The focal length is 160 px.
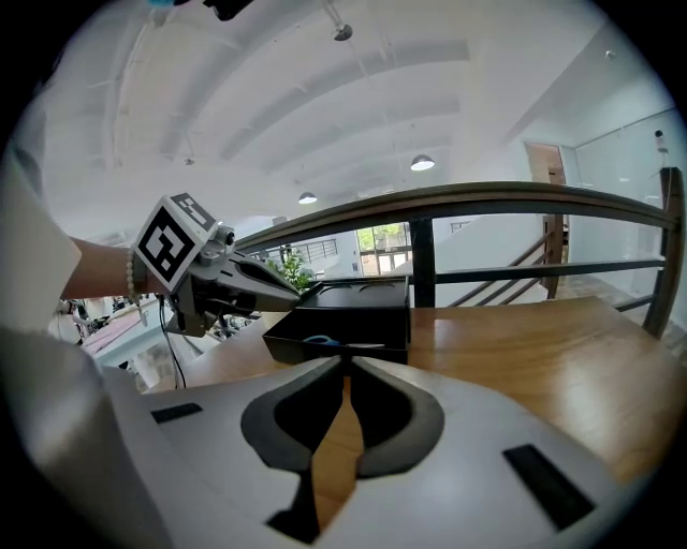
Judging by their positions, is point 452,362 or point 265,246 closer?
point 452,362

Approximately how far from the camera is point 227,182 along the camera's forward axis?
3.874m

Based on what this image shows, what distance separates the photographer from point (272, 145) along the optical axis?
350.2 cm

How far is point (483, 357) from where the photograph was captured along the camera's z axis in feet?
0.623

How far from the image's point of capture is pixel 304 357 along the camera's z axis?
0.252m

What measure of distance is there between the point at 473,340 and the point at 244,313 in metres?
0.357

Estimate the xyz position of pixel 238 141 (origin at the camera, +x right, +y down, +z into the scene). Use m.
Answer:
(-2.675, -3.419, 2.961)

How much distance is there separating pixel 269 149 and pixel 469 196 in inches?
207.99

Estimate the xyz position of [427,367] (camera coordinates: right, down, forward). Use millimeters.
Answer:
(126, 139, 211)

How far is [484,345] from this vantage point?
0.210 meters

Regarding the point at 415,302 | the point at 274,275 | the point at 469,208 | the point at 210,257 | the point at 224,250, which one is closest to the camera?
the point at 210,257

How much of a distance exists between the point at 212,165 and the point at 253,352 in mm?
5736

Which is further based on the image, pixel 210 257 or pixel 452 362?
pixel 452 362

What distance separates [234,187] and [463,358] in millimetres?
6036

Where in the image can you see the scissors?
(327, 341)

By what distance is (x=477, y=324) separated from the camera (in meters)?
0.268

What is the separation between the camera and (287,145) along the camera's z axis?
365.4cm

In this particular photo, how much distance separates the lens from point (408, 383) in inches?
2.44
